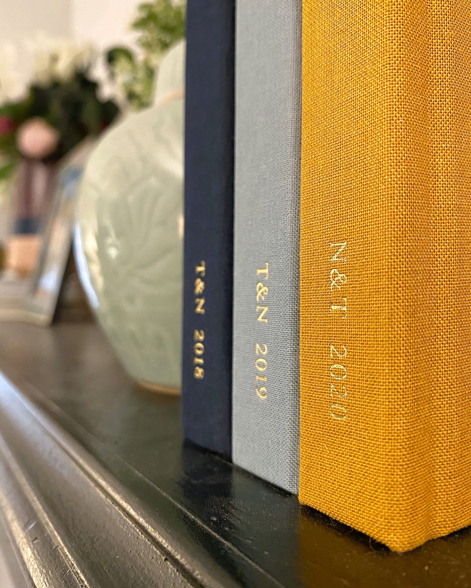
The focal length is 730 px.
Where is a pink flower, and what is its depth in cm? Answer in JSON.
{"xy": [37, 138], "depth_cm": 81.2}
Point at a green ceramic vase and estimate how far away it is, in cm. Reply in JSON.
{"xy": [137, 233], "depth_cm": 42.6}
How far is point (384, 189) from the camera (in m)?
0.317
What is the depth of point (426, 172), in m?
0.321
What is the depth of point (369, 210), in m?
0.320
